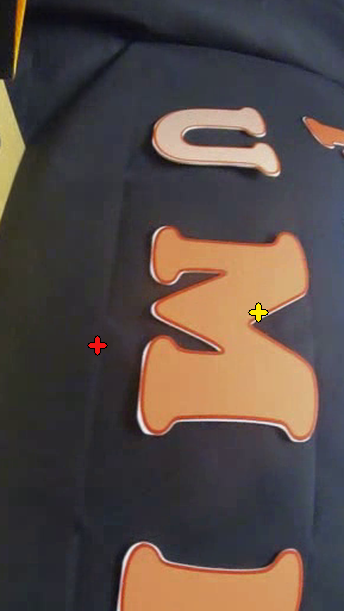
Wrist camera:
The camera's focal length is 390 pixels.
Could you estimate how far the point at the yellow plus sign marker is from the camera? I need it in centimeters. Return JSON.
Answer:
{"result_cm": 60.9}
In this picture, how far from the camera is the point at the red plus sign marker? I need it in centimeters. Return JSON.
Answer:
{"result_cm": 59.1}
